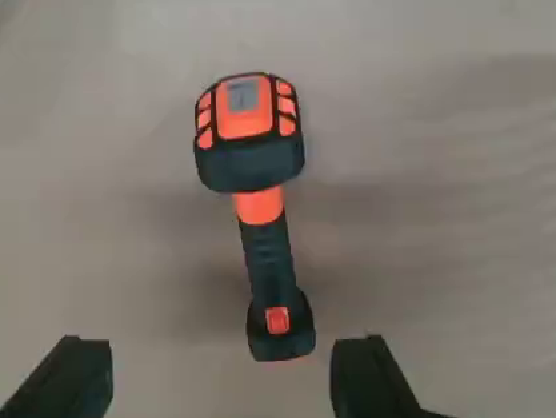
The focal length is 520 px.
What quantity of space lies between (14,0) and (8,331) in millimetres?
265

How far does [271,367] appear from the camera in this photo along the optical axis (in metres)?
0.44

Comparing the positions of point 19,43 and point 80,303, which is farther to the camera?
point 80,303

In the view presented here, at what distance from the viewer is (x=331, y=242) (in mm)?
414

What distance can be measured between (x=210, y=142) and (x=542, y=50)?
0.846ft

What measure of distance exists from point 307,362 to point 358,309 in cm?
6.3

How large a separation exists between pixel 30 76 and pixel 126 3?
9.2 cm

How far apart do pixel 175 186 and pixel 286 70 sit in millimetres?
123

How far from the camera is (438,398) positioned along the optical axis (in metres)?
0.45

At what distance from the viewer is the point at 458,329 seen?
0.43 metres

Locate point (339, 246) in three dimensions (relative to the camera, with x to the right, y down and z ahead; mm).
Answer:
(48, 29, 414)

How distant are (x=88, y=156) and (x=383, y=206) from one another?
232 mm

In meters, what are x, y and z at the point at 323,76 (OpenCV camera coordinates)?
(0.034, -0.098, 0.381)

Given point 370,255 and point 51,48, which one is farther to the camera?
point 370,255

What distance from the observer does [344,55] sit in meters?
0.38

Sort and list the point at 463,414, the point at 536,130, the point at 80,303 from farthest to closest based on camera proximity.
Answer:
the point at 463,414
the point at 80,303
the point at 536,130

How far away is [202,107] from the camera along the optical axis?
0.35 metres

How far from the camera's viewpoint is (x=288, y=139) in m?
0.31

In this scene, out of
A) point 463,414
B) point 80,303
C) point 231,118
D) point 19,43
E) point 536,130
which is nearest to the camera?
point 231,118

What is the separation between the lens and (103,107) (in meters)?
0.38

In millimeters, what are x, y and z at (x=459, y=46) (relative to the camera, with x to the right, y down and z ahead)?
(133, -120, 378)

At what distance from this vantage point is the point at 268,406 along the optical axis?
44.9 centimetres

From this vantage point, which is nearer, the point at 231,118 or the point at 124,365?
the point at 231,118
